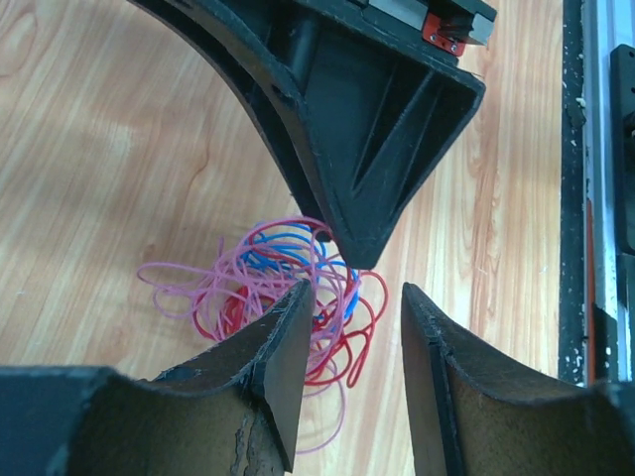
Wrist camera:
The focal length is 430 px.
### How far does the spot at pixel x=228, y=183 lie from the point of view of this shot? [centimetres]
25.5

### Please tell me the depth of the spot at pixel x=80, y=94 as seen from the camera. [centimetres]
25.1

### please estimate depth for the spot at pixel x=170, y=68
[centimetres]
26.8

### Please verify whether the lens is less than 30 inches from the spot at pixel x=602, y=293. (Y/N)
Y.

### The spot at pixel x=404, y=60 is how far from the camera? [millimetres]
129

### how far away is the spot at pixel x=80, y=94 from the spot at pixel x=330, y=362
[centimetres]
20.4

